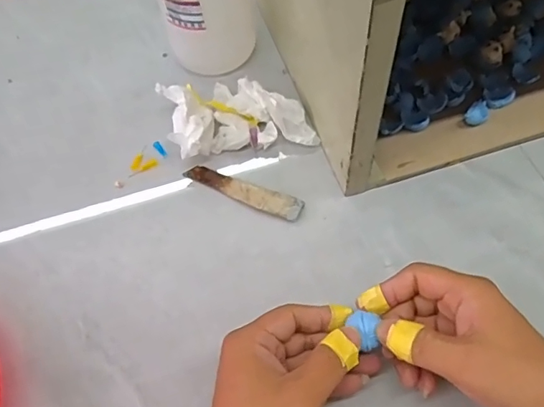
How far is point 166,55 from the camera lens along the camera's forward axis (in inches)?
22.24

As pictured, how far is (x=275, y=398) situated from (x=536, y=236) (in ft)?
0.894

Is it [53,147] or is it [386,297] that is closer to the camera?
[386,297]

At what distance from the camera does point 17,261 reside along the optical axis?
1.451 feet

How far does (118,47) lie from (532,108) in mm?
445

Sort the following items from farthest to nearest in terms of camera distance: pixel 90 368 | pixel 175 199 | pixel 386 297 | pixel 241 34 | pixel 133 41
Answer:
pixel 133 41, pixel 241 34, pixel 175 199, pixel 90 368, pixel 386 297

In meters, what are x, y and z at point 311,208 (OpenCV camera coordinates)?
(0.036, 0.004, 0.454)

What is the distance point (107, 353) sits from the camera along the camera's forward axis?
400 millimetres

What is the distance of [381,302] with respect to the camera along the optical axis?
13.74 inches

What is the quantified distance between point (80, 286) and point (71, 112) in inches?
7.68

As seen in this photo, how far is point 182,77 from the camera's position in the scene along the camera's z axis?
54.4 centimetres

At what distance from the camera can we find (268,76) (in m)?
0.541

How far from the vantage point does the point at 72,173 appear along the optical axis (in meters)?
0.488

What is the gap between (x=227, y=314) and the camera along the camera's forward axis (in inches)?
16.27

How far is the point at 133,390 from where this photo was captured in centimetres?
38.3

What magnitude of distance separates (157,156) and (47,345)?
0.197m

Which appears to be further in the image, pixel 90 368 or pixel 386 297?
pixel 90 368

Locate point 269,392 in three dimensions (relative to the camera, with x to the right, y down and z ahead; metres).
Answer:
(-0.002, 0.113, 0.300)

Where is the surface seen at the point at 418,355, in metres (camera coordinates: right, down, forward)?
(0.093, 0.097, 0.318)

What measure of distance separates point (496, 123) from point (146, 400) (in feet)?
1.285

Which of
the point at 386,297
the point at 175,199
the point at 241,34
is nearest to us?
the point at 386,297

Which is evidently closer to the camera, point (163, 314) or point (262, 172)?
point (163, 314)

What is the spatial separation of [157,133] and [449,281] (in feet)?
1.032
